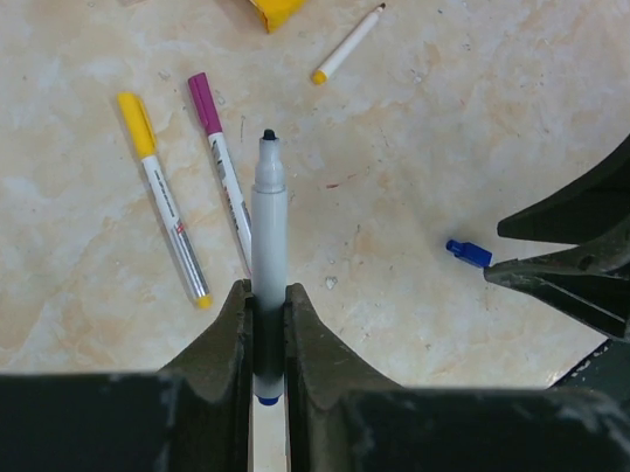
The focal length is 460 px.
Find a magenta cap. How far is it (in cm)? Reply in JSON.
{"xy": [198, 83], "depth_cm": 29.0}
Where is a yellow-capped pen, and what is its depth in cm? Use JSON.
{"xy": [132, 108], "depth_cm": 27.8}
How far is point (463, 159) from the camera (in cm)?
35.4
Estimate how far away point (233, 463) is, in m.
0.08
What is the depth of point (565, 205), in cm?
25.4
